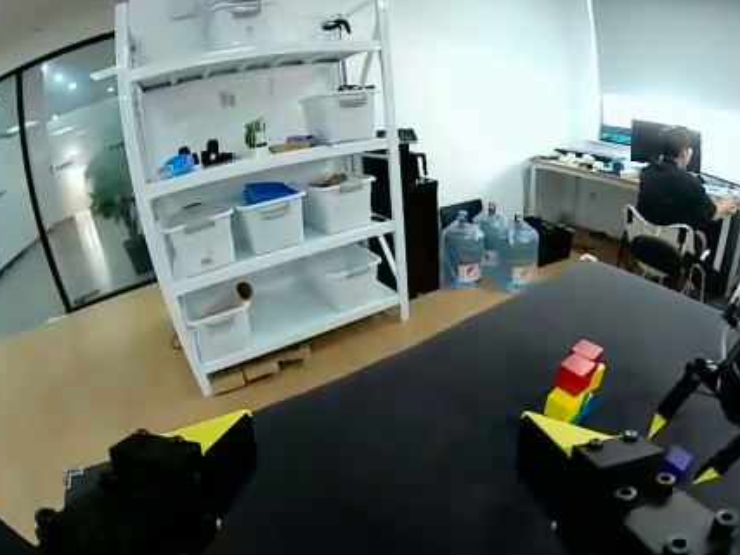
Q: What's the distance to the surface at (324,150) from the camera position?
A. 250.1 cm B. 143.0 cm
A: B
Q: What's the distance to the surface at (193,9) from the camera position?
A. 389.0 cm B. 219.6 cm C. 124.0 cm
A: C
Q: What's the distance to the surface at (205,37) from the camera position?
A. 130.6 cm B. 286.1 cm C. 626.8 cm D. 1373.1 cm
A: A
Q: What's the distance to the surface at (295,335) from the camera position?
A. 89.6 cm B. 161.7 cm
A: B
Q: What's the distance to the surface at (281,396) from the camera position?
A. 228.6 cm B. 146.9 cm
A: B
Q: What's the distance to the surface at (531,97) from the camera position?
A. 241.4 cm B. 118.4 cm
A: A
